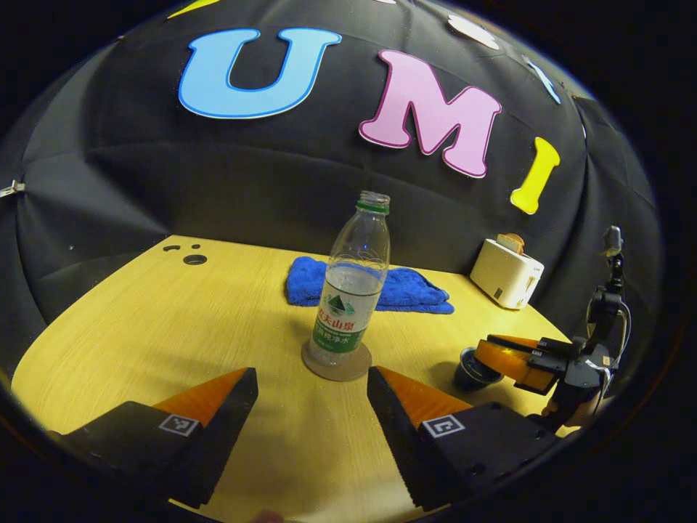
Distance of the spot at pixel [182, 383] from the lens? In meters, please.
The spot at pixel [182, 383] sits about 0.173 meters away.
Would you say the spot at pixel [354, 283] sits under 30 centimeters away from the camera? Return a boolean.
true
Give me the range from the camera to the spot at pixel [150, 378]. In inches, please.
Its depth is about 6.2 inches.
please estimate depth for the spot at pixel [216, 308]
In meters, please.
I'd estimate 0.311 meters.
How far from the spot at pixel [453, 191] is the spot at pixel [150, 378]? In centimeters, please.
~70.8 centimeters
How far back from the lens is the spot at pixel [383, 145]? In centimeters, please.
The depth is 43.1 centimeters.
